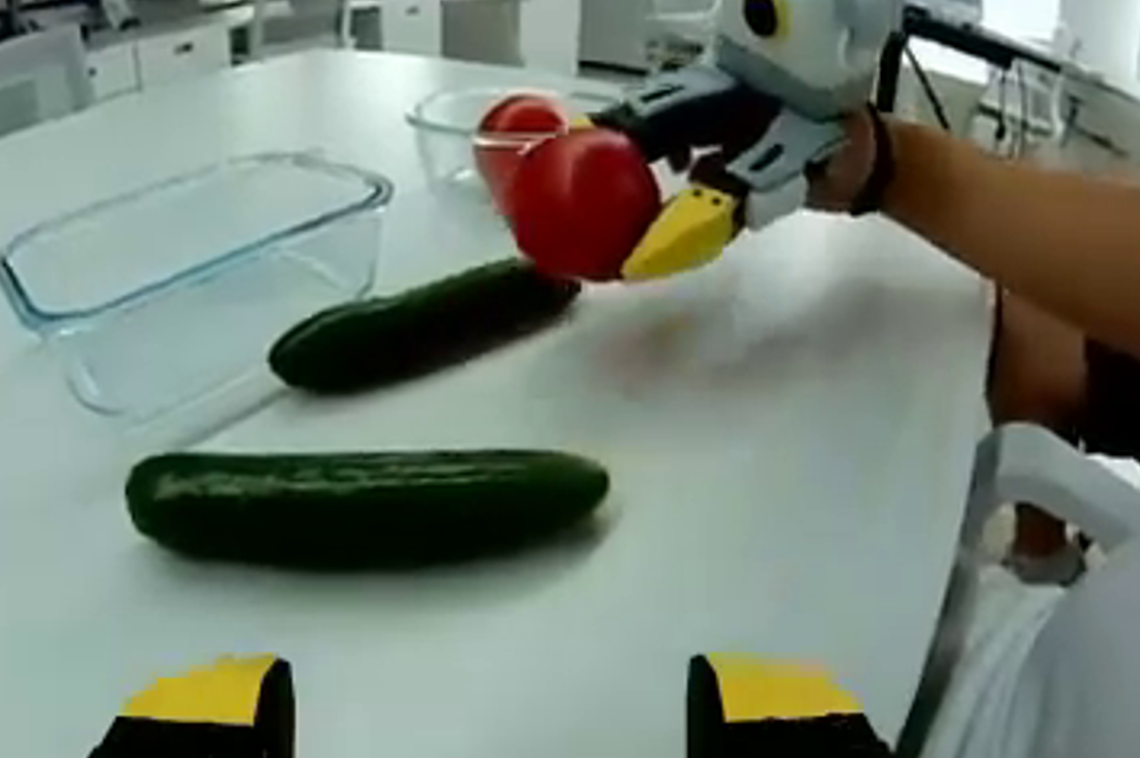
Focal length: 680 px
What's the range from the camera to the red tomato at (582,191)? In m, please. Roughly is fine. 0.26 m
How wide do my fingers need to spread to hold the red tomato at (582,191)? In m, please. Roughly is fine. 0.06 m
